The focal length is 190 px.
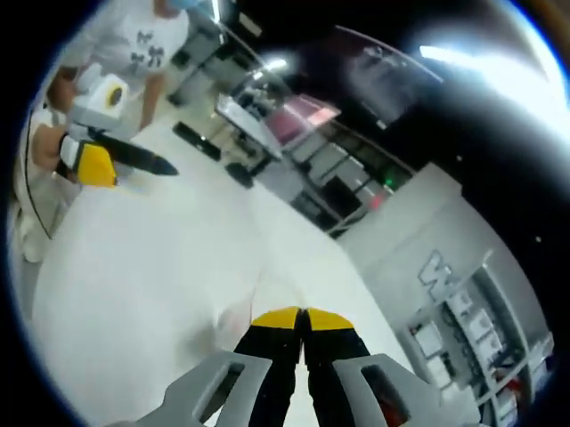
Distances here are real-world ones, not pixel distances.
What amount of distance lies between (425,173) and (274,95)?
12.102 ft

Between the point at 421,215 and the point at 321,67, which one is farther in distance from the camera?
the point at 421,215

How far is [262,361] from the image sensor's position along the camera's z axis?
5.3cm

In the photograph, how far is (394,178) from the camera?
336.5 cm

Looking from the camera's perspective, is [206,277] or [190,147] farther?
[190,147]

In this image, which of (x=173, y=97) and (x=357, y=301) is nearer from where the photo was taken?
(x=357, y=301)

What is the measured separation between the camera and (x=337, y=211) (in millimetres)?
3114

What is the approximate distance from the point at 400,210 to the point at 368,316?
2.496m

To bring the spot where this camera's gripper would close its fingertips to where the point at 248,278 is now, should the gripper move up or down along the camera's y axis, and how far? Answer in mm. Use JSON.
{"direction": "down", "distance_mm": 40}

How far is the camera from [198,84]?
262.8cm

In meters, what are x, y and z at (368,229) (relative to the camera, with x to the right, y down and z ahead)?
(1.143, 0.147, 2.888)

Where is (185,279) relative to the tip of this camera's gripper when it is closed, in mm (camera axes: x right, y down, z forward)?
(-145, 16, 63)

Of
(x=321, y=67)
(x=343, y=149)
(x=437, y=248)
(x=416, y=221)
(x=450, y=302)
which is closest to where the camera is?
(x=321, y=67)

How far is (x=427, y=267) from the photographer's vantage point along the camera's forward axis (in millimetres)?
2221

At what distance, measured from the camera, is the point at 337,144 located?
4.316 metres

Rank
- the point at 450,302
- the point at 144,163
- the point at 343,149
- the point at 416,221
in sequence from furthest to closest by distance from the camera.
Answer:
the point at 343,149
the point at 416,221
the point at 450,302
the point at 144,163

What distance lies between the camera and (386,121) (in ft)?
1.492

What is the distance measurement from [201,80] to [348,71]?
3.721 metres

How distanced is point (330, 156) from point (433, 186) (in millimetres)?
2522

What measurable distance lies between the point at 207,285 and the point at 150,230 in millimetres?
103

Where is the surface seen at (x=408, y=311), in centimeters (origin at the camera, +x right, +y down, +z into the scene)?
(159.1, 130.5, 213.2)

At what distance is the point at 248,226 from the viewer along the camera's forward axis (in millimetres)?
407

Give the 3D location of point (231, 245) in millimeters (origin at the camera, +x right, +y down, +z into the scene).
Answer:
(-114, 44, 312)

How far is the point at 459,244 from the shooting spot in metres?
2.028

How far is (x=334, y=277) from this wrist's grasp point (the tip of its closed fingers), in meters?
0.554

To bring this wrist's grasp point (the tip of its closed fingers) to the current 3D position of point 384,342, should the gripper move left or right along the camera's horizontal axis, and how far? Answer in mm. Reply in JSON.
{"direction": "right", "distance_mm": 347}

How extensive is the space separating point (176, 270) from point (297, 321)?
17.2cm
